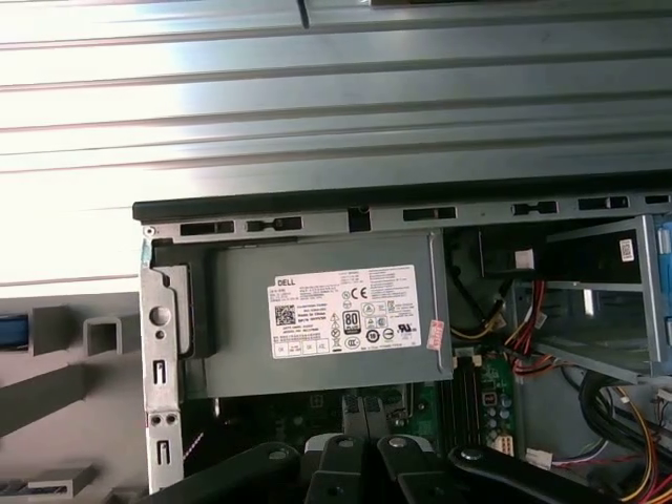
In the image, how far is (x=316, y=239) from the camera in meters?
0.215

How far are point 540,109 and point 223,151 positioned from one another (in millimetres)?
299

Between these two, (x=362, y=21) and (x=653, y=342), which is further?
(x=362, y=21)

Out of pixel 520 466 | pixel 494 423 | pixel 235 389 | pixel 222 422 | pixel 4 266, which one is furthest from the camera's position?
pixel 4 266

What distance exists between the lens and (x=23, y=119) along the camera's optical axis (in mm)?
375

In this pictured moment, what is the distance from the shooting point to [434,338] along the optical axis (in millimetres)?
216

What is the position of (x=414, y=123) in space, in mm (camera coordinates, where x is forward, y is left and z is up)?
(384, -72, 124)

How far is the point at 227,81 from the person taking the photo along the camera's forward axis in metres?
0.382

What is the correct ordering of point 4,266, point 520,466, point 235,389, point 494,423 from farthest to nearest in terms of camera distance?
point 4,266, point 494,423, point 235,389, point 520,466

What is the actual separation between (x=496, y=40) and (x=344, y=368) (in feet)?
1.144

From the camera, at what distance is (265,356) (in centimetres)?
21.3

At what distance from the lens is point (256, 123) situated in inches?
14.97

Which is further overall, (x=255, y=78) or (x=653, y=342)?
(x=255, y=78)

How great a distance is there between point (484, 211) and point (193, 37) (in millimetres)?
326

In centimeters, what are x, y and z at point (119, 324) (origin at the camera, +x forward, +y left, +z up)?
(32.4, 17.0, -5.3)

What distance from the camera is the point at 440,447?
1.146ft

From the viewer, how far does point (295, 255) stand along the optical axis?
0.216 metres

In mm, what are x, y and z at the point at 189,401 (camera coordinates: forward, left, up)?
(230, 82, -80)

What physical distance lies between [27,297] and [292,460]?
372mm

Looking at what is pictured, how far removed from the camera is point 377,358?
8.45 inches

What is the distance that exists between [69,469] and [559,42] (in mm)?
586

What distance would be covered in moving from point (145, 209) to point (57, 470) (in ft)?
0.955

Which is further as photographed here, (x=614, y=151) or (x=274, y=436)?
(x=614, y=151)
